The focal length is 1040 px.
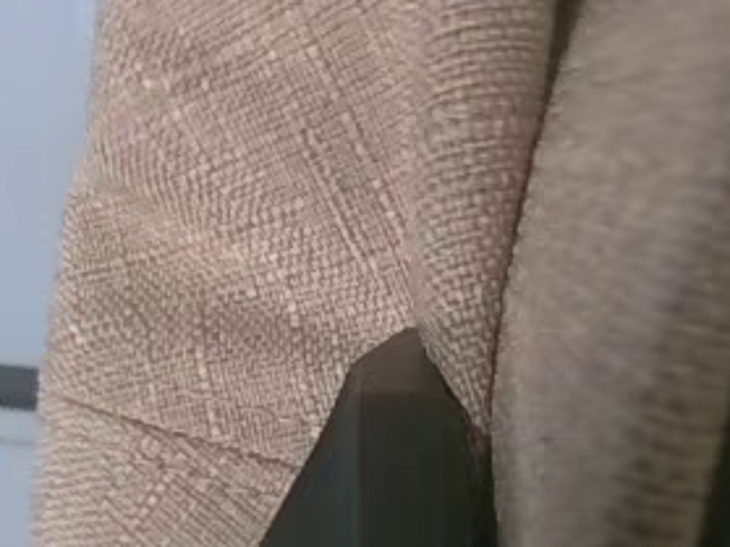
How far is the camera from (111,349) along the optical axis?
127 mm

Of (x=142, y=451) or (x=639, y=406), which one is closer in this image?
(x=639, y=406)

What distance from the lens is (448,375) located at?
78 millimetres

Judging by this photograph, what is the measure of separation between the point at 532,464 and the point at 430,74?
0.108ft

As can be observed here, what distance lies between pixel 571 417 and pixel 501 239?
0.02 meters

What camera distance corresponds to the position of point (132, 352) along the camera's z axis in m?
0.12

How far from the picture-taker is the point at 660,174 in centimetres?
6.2

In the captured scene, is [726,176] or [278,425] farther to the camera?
[278,425]

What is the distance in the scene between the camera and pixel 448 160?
8.0 cm

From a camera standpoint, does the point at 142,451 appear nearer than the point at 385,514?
No

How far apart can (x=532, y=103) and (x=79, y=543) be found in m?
0.08

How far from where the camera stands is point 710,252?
58mm

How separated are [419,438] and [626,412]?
1.5 cm

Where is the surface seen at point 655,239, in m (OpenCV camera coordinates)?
(0.017, -0.002, 0.060)

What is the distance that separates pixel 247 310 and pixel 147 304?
1.7 centimetres

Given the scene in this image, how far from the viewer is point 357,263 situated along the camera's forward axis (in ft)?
0.35

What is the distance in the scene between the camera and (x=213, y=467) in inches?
4.49

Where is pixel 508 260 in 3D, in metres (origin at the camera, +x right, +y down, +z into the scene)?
(0.011, -0.001, 0.078)

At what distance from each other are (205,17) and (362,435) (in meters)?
0.08

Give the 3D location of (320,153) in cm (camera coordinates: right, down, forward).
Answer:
(-0.5, -1.3, 11.2)

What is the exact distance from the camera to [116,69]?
14.2 cm
